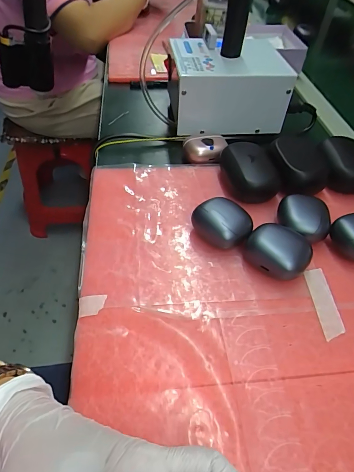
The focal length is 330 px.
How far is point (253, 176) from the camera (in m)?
0.365
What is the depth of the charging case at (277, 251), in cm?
30.9
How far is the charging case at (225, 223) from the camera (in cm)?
33.0
